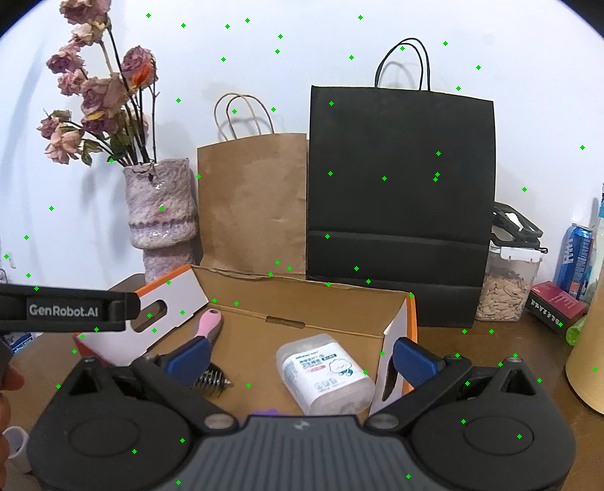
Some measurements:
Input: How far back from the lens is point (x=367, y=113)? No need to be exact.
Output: Close to 302 mm.
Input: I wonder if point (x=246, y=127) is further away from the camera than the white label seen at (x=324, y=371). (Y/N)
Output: Y
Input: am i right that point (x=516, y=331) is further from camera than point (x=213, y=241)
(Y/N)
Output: N
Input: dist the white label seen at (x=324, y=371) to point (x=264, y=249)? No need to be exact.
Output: They're about 237 mm apart.
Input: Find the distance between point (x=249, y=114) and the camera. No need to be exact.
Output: Looks like 425 mm.
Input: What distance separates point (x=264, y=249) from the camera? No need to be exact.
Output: Roughly 419 mm from the viewpoint.
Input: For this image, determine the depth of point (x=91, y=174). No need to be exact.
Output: That's 541 mm.
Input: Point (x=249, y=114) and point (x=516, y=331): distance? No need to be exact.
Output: Somewhere around 561 mm.
